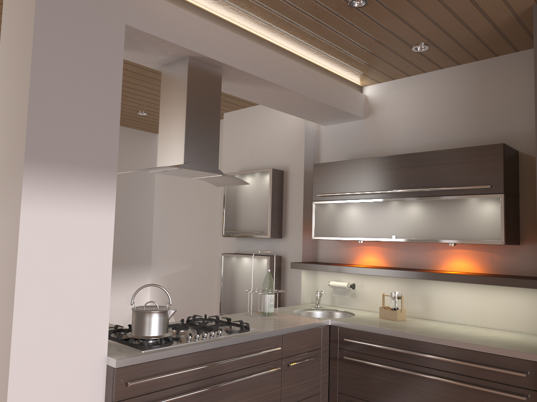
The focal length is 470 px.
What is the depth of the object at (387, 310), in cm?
327.7
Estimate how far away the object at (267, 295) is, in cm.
329.4
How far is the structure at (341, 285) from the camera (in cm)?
372.1
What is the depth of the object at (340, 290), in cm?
371.0
